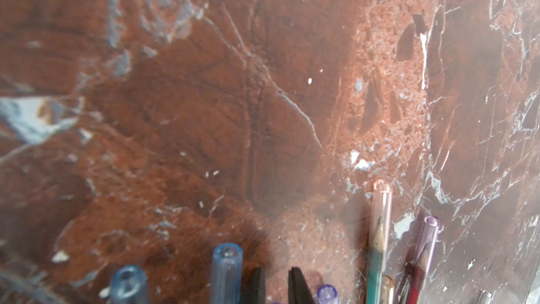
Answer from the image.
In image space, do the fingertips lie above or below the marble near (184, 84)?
In the image, the fingertips are below the marble near (184, 84).

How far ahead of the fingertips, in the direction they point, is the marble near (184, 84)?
Roughly 0.5 cm.

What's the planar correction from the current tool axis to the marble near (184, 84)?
The gripper should go 2.6 cm to the left and 7.1 cm up.

